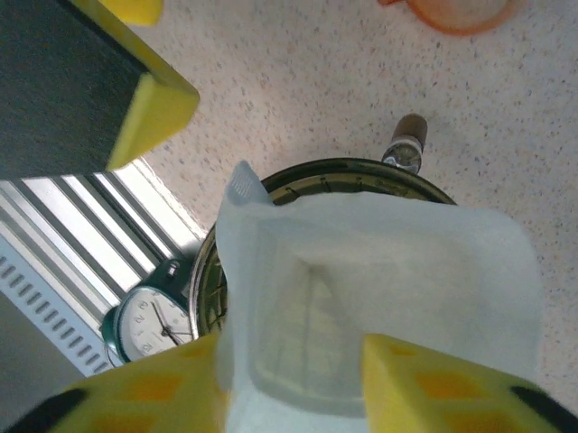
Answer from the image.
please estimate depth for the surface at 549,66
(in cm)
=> 27.9
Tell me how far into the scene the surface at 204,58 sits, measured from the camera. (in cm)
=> 28.3
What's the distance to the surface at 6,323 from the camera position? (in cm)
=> 32.9
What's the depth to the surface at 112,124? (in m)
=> 0.099
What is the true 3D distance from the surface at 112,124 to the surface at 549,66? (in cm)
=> 32.8
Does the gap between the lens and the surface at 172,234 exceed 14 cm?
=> yes
